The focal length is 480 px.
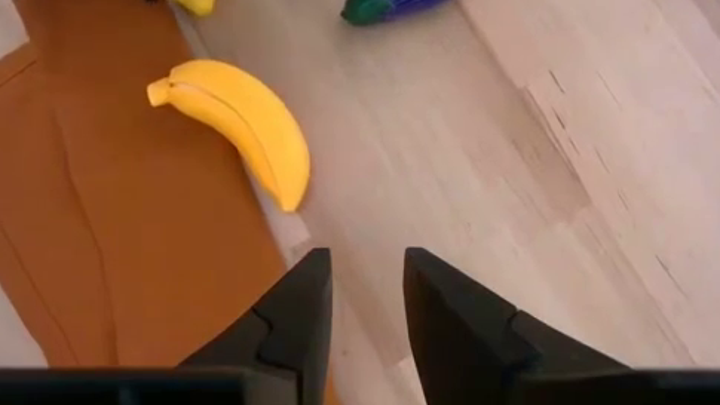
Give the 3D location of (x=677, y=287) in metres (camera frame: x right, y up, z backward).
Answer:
(0.167, -0.044, -0.263)

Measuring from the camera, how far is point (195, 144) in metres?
0.253

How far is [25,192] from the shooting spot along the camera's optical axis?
0.833 ft

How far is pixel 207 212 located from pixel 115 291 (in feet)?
0.210

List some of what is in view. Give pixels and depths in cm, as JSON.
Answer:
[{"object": "cloth", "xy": [97, 224], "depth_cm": 25.1}, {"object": "banana", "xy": [236, 122], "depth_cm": 23.8}]

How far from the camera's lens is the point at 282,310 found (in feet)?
0.240

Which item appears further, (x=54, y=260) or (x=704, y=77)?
(x=704, y=77)

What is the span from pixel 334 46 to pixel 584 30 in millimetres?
142

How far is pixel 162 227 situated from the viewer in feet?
0.819

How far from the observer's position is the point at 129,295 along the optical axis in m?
0.247

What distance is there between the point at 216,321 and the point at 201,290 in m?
0.018

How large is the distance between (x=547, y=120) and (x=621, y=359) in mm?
131

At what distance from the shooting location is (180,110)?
0.243m

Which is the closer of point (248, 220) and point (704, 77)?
point (248, 220)

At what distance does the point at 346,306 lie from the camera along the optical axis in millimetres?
257

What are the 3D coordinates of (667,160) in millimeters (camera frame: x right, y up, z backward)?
(167, 23, -270)

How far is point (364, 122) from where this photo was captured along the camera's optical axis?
267 millimetres
